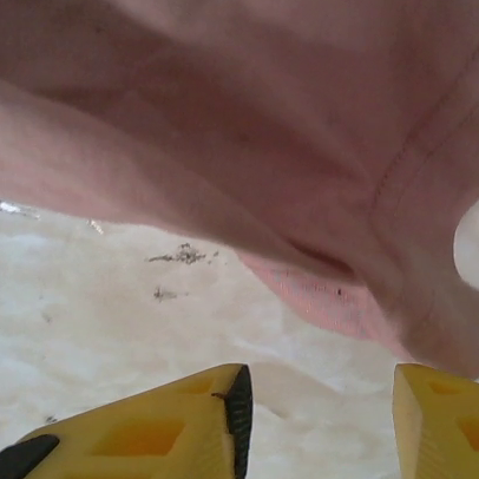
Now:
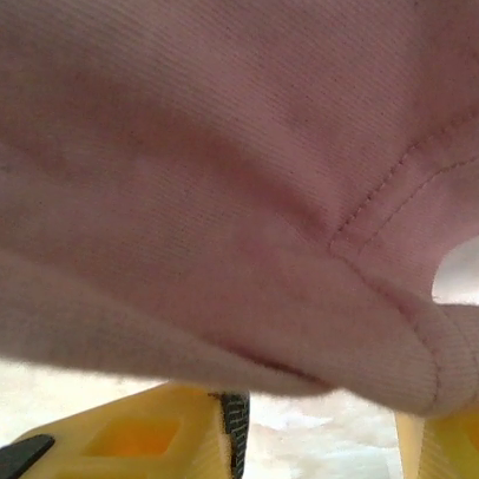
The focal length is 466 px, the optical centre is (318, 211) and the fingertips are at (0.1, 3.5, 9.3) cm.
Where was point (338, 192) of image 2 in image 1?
[368, 171]
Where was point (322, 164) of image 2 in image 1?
[353, 152]
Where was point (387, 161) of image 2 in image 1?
[393, 149]
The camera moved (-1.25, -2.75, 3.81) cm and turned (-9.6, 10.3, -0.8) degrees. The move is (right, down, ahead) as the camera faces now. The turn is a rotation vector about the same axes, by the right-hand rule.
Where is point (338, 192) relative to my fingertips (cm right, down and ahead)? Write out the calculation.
Match in image 1: (368, 171)
Lens distortion: small
Corrected for the turn = (368, 171) rotated by (9.6, -10.3, 0.8) degrees = (285, 91)
Parallax in y = 91 − 192 = -101 px
Pixels from centre = 91 − 211 = -120 px
Depth = (focal length × move down − pixels from centre × move ahead) ÷ parallax = (466 × (-2.75) − (-120) × 3.81) ÷ (-101) = (-1281.5 − (-457.2)) ÷ (-101) = -824.3 ÷ (-101) = 8.2 cm
Right of the camera = (x − centre x) × depth ÷ focal length = (338 − 318) × 8.2 ÷ 466 = 0.4 cm
Down from the camera = (y − centre y) × depth ÷ focal length = (192 − 211) × 8.2 ÷ 466 = -0.3 cm
Offset = (right, down, depth) − fingertips = (0.4, -0.3, 8.2) − (0.1, 3.5, 9.3) = (0.3, -3.8, -1.1) cm
Would closing now pinch that exact spot? no
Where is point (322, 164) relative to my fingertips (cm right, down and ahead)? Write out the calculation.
Match in image 1: (353, 152)
Lens distortion: small
Corrected for the turn = (353, 152) rotated by (9.6, -10.3, 0.8) degrees = (270, 70)
Parallax in y = 70 − 164 = -94 px
Pixels from centre = 70 − 211 = -141 px
Depth = (focal length × move down − pixels from centre × move ahead) ÷ parallax = (466 × (-2.75) − (-141) × 3.81) ÷ (-94) = (-1281.5 − (-537.21)) ÷ (-94) = -744.29 ÷ (-94) = 7.9 cm
Right of the camera = (x − centre x) × depth ÷ focal length = (322 − 318) × 7.9 ÷ 466 = 0.1 cm
Down from the camera = (y − centre y) × depth ÷ focal length = (164 − 211) × 7.9 ÷ 466 = -0.8 cm
Offset = (right, down, depth) − fingertips = (0.1, -0.8, 7.9) − (0.1, 3.5, 9.3) = (0.0, -4.3, -1.4) cm
Would closing now pinch that exact spot? no
